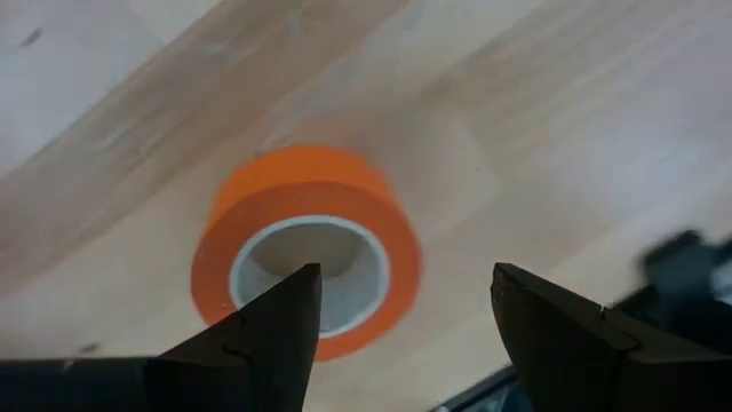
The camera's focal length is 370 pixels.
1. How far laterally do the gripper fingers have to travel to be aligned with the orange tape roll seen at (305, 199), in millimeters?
25 mm left, more or less.
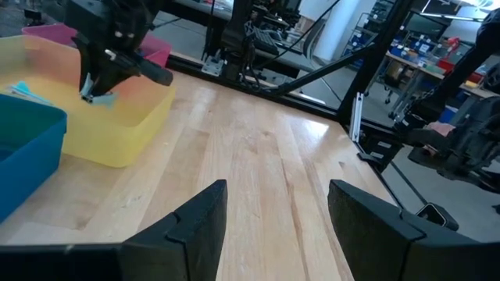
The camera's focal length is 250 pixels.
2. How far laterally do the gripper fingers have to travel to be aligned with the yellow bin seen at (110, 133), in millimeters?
176 mm left, more or less.
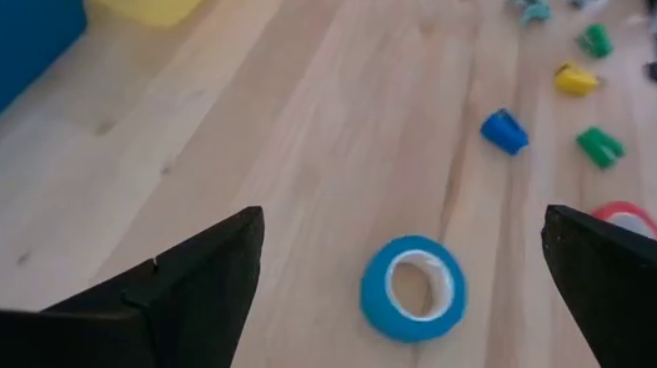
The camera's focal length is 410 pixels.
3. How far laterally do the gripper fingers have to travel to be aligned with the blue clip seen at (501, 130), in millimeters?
106 mm right, more or less.
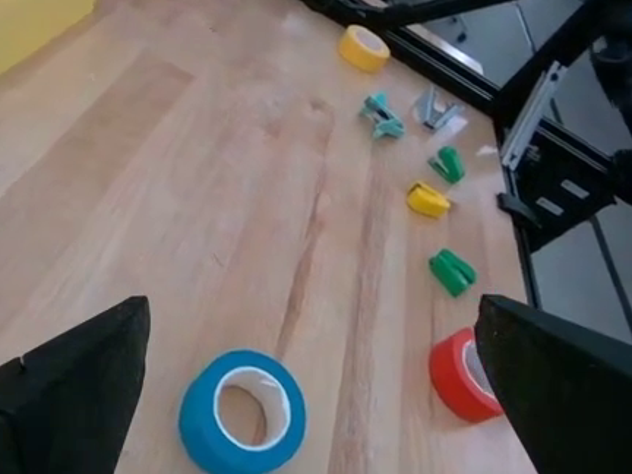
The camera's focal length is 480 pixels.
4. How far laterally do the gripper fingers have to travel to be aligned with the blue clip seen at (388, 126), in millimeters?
119 mm right, more or less.
